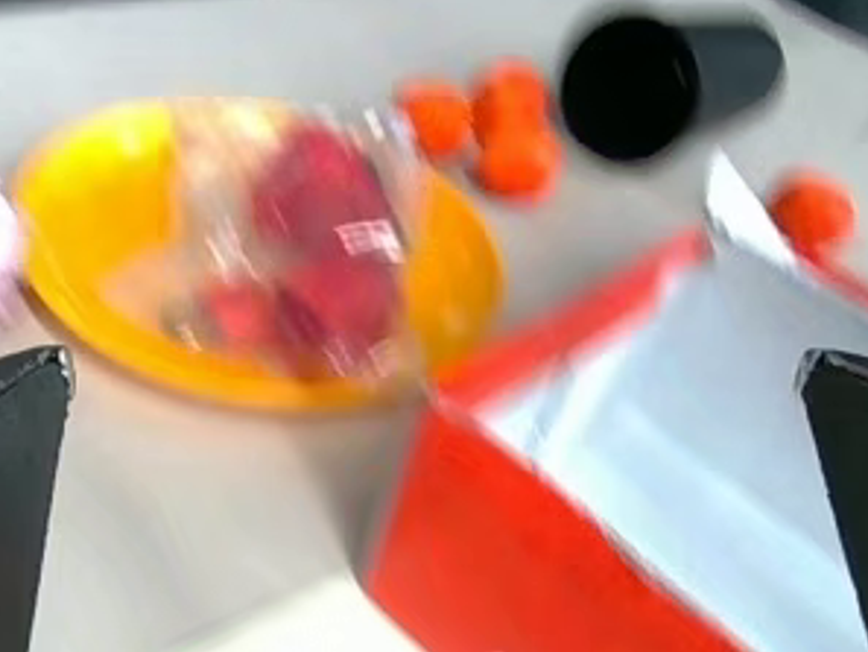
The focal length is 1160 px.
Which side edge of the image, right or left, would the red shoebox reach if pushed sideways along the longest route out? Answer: Left.
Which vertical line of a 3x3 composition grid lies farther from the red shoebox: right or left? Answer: Left.
